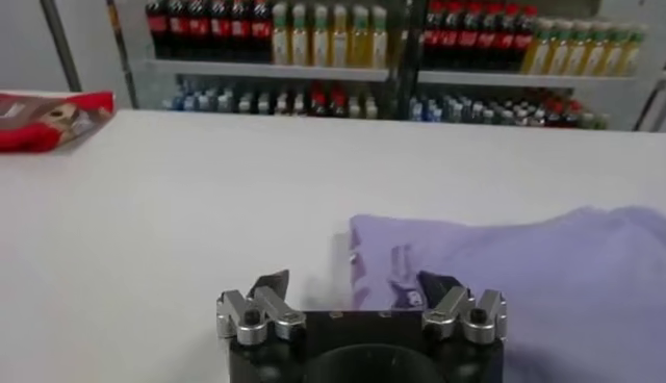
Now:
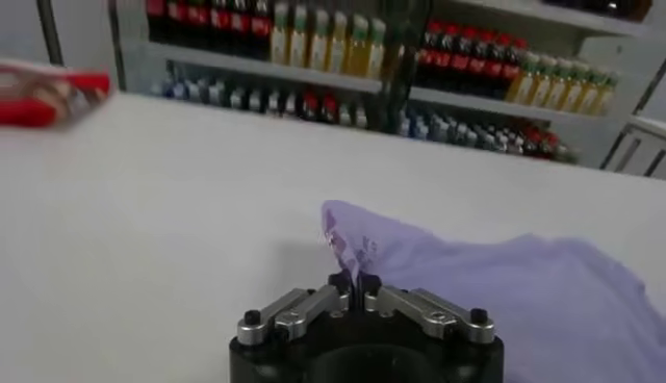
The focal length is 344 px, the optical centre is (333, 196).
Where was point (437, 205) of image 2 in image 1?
[447, 186]
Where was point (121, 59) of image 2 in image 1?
[131, 79]
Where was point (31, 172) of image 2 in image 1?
[38, 194]
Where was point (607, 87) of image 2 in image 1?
[632, 44]
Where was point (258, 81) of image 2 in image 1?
[266, 84]
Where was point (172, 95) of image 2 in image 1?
[183, 107]
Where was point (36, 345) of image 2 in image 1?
[37, 361]
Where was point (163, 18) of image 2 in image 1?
[166, 33]
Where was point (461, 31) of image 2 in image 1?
[466, 7]
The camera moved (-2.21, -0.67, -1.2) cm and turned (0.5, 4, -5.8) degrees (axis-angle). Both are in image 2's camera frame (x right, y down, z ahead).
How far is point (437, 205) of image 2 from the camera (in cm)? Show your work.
Same point in image 1: (447, 186)
Lens distortion: small
With the camera's turn undone = (447, 186) rotated by (-0.5, -4, 5.8) degrees = (421, 199)
Disparity in x = 421 - 437 = -16 px
Pixels from centre = 421 - 333 = 88 px
Depth = (focal length * move right - pixels from centre * move ahead) / disparity = (344 * (-2.21) - 88 * (-1.2)) / (-16) = (-760.24 - (-105.6)) / (-16) = -654.64 / (-16) = 40.9 cm
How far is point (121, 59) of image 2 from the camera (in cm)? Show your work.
Same point in image 1: (131, 79)
Lens distortion: small
With the camera's turn undone = (131, 79) rotated by (-0.5, -4, 5.8) degrees = (112, 55)
Disparity in x = 112 - 121 = -9 px, too small to triangulate
Estimated depth: about 114.3 cm
